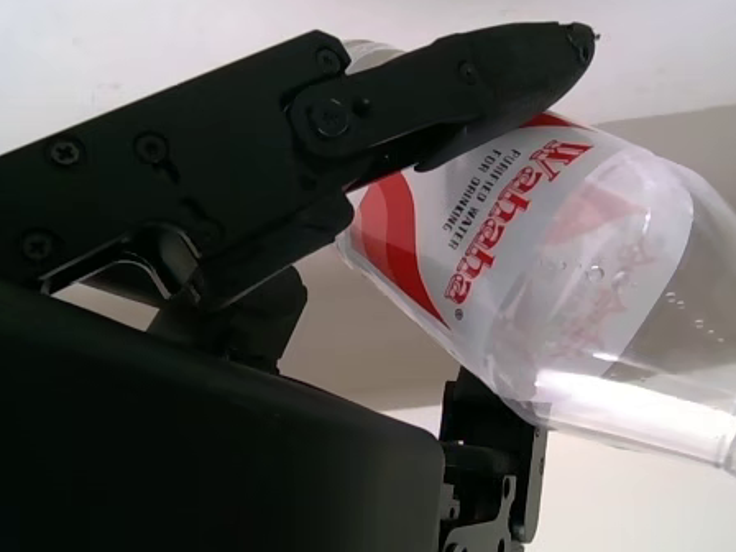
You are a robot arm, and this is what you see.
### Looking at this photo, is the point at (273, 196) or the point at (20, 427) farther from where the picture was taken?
The point at (273, 196)

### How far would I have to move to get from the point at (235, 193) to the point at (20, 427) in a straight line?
About 37 mm

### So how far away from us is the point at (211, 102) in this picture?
About 80 mm

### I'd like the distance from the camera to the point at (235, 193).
About 80 mm

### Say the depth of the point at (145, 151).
About 76 mm

